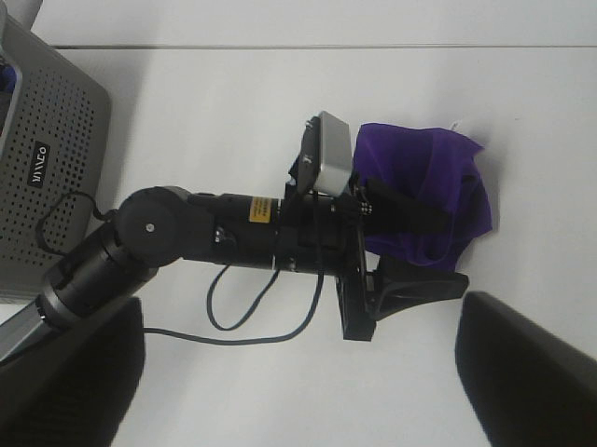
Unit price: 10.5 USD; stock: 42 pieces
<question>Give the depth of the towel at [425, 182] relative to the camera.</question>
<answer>18.9 inches</answer>
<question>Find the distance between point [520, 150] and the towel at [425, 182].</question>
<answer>4.1 inches</answer>
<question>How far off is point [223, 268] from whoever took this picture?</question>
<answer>22.0 inches</answer>
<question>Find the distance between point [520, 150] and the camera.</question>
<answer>19.2 inches</answer>
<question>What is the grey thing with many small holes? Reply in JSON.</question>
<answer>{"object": "basket"}</answer>
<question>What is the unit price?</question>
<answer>The unit price is 10.5 USD.</answer>
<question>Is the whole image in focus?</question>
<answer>No, the dark shapes in the bottom corners are blurry, while the middle of the scene is fairly sharp.</answer>
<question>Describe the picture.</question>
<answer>A black robotic gripper with a cable reaches over a crumpled purple cloth on a white surface, with part of a grey perforated container at the left.</answer>
